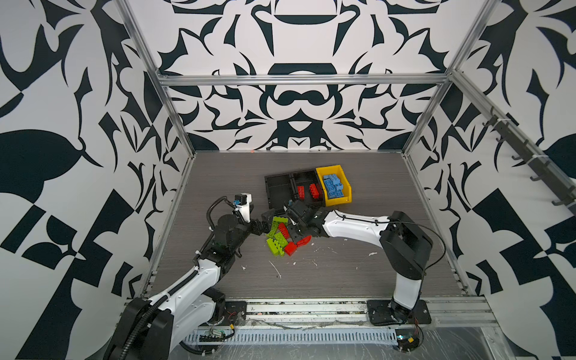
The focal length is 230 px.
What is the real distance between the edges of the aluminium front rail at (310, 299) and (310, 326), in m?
0.080
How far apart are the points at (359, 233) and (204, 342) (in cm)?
61.7
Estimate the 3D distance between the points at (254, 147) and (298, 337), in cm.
89.0
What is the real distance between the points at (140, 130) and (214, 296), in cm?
66.4
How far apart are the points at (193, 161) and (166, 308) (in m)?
0.911
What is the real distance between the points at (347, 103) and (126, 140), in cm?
91.8
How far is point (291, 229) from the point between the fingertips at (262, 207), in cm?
13.0
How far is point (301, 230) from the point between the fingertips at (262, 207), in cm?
16.6
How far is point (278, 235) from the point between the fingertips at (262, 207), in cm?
16.7
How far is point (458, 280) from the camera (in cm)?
84.9
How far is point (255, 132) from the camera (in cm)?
118.2
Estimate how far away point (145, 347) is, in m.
0.399
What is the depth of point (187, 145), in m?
1.214
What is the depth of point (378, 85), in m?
1.001
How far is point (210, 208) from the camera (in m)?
0.579
